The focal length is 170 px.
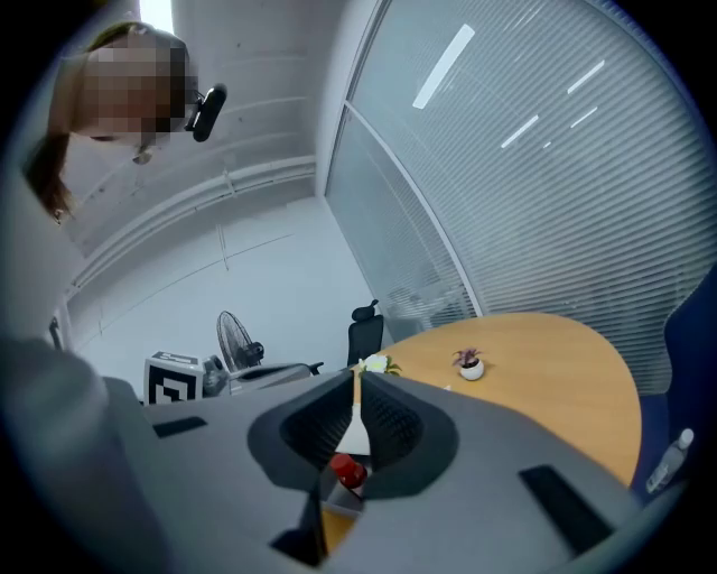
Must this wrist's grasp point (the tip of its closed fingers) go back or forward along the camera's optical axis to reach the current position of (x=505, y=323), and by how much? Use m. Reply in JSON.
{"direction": "forward", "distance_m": 0.427}

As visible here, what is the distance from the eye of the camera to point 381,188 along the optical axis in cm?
104.6

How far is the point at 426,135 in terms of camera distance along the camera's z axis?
0.609 m

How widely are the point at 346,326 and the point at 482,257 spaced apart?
144.4 cm

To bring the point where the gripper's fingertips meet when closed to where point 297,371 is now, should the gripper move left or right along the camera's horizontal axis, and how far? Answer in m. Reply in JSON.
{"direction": "left", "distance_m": 0.078}

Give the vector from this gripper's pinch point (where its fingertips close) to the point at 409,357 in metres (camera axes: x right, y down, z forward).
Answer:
(0.217, 0.260, 0.605)

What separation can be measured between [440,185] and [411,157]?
0.235 metres

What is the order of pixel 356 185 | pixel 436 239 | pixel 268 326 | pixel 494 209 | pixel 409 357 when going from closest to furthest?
pixel 494 209 < pixel 409 357 < pixel 436 239 < pixel 356 185 < pixel 268 326

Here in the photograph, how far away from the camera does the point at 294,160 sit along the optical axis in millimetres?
1603

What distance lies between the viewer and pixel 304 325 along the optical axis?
1704 mm

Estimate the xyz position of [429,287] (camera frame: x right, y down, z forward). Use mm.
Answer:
(421, 4, 1020)

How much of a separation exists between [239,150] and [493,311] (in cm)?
312.8

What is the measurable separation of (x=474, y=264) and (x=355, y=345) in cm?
118.8

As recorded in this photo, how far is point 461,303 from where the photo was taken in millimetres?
844

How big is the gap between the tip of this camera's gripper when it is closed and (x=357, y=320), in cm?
148.3

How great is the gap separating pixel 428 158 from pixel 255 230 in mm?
1995

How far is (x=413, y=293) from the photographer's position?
1180mm

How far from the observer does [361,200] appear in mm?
1298

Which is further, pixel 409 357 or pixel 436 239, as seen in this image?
pixel 436 239

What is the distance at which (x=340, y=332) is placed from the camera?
1761 millimetres

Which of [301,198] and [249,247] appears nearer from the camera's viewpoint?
[249,247]

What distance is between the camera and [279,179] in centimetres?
170.0

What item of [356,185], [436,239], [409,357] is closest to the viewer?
[409,357]

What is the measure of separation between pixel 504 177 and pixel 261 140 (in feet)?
8.503

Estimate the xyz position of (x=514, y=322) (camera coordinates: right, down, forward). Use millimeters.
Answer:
(570, 132, 501)

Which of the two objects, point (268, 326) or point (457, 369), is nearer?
point (457, 369)

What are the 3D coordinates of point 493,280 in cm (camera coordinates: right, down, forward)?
(57.9, -2.7, 64.0)
